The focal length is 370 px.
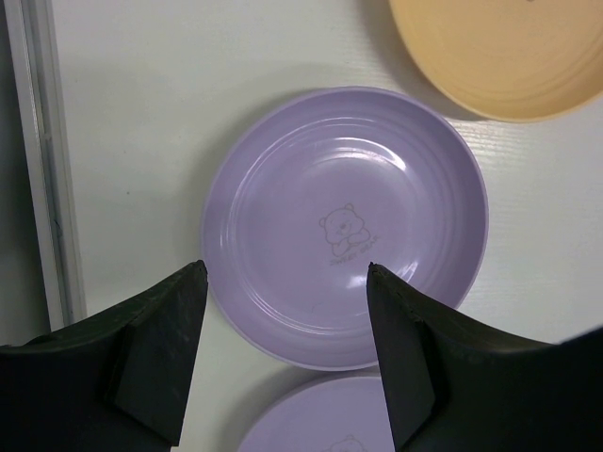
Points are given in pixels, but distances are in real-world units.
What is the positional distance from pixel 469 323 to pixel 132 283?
0.237 metres

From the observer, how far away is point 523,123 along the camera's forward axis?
243 mm

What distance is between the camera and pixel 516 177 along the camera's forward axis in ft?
0.915

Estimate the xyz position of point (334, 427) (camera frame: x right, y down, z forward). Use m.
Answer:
(0.026, 0.173, 0.315)

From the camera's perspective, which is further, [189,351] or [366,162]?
[366,162]

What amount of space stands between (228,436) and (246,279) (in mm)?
145

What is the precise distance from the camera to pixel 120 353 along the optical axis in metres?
0.076

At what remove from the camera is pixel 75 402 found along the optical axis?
0.061m

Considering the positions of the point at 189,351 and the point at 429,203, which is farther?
the point at 429,203

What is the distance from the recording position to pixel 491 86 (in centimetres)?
25.1

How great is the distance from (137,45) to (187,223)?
0.114 metres

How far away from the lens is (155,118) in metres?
0.234

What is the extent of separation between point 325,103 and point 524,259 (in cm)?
20.8

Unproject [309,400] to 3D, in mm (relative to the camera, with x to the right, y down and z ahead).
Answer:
(4, 144, 303)

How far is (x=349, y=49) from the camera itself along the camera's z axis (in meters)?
0.239

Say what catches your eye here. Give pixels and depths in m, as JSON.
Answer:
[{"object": "lavender plate", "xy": [344, 227], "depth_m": 0.267}]

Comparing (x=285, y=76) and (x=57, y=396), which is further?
(x=285, y=76)

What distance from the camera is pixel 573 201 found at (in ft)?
0.955
